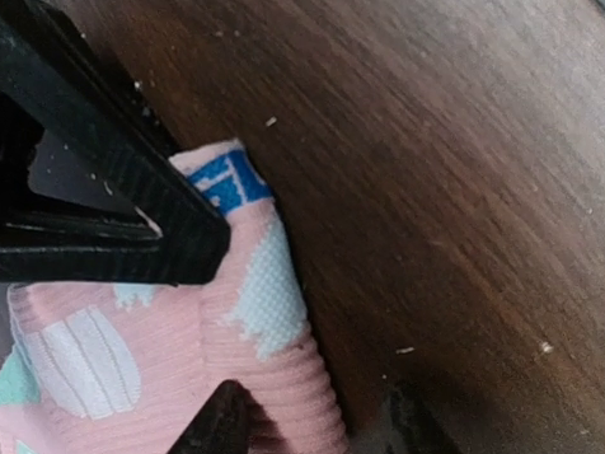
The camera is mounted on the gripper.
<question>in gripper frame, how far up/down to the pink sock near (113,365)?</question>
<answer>22 millimeters down.</answer>
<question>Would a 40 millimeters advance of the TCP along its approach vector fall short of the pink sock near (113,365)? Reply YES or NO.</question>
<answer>NO.</answer>
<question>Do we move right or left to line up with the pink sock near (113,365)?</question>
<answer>Left.</answer>
